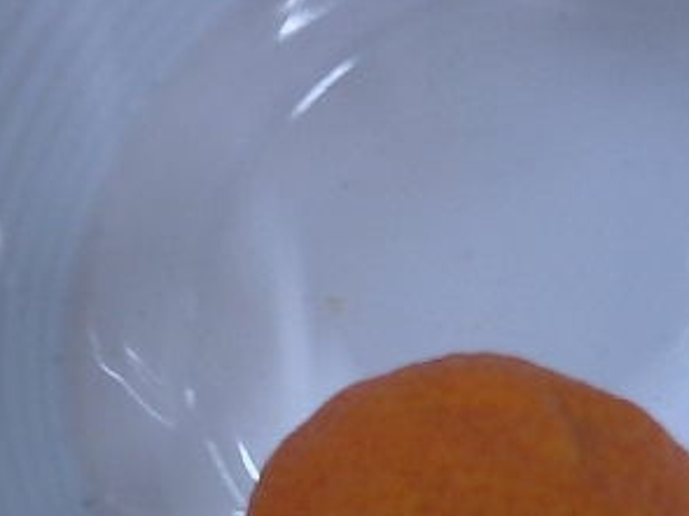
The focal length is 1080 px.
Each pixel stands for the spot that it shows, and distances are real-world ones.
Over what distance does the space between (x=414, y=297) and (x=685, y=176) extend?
0.172 feet

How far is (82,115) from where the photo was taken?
0.511 feet

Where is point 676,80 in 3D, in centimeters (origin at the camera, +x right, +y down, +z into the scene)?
(5.6, -3.0, 18.3)

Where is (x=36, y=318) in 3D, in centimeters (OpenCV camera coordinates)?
(-4.8, 1.0, 17.0)

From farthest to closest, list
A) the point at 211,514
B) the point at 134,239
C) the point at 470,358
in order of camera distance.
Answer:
the point at 211,514 > the point at 134,239 > the point at 470,358

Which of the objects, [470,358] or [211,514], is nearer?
[470,358]

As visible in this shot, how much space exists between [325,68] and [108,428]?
0.234ft

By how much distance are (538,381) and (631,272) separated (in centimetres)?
6.1

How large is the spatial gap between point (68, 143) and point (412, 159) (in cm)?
5.8

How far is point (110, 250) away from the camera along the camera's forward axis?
0.17 m

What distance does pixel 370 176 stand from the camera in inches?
7.29

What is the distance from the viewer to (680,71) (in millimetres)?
183

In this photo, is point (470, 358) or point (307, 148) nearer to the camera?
point (470, 358)

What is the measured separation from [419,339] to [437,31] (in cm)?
5.7

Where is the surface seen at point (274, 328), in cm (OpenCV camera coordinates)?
(-1.3, 1.3, 19.4)

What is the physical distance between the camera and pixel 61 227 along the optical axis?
16.4 centimetres

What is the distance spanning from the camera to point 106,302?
176 mm

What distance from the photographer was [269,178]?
18.0 centimetres

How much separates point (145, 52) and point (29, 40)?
1.6 centimetres

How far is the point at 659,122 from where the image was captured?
0.615 ft

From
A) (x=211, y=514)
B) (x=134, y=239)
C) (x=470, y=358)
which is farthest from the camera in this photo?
(x=211, y=514)

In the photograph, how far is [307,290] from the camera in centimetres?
19.2
